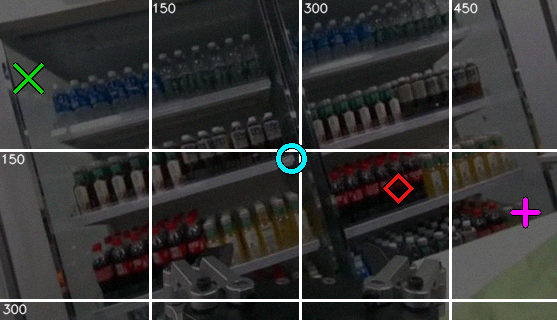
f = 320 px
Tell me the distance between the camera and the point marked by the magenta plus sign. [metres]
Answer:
About 1.4 m
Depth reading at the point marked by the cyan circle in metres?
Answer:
About 1.3 m
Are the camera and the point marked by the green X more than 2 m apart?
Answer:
No
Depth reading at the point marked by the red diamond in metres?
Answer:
About 1.4 m
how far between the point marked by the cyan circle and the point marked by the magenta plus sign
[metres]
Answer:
About 1.1 m
